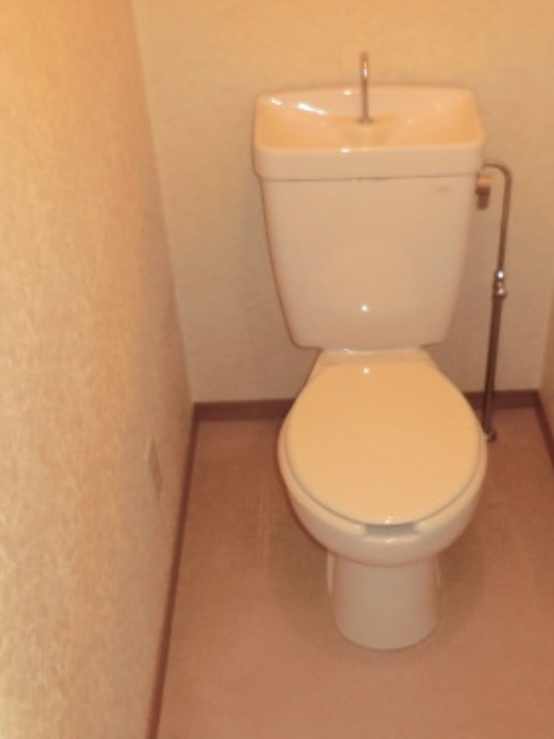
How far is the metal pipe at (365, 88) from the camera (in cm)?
152.7
